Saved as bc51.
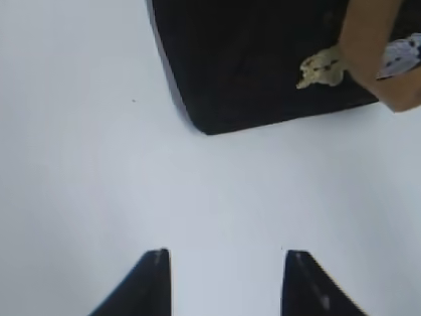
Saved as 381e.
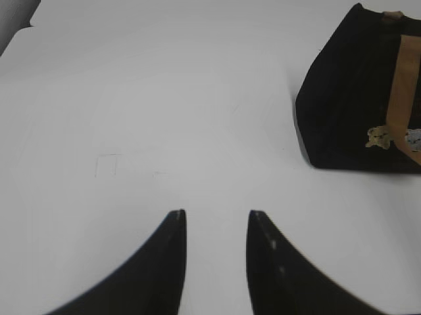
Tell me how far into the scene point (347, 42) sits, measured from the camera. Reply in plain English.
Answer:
In camera coordinates, point (347, 42) has a depth of 28.9 cm.
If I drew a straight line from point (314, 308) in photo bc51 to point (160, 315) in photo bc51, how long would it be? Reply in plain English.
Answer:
The segment joining point (314, 308) in photo bc51 and point (160, 315) in photo bc51 has a length of 3.2 cm.
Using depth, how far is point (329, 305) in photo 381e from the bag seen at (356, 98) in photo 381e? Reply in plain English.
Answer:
Point (329, 305) in photo 381e and the bag seen at (356, 98) in photo 381e sit about 25.8 cm from each other.
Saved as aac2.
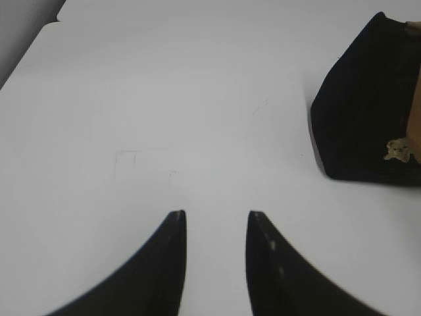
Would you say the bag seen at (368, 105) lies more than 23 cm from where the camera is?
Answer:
yes
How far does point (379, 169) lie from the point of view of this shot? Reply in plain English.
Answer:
The photo places point (379, 169) at a depth of 33.8 cm.
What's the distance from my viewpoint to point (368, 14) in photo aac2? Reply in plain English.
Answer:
Looking through the camera, point (368, 14) in photo aac2 is about 60.0 cm away.
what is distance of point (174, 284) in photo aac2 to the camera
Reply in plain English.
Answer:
The photo places point (174, 284) in photo aac2 at a depth of 9.2 cm.
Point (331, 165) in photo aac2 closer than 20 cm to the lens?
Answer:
no
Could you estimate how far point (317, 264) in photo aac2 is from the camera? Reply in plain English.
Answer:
From the look of it, point (317, 264) in photo aac2 is 27.4 cm from the camera.
